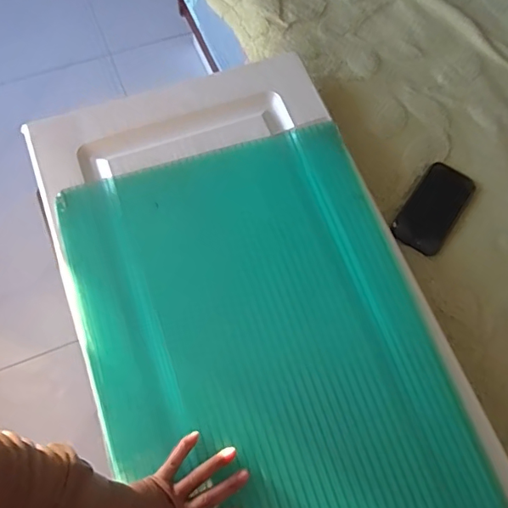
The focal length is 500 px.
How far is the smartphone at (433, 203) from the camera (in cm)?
77.5
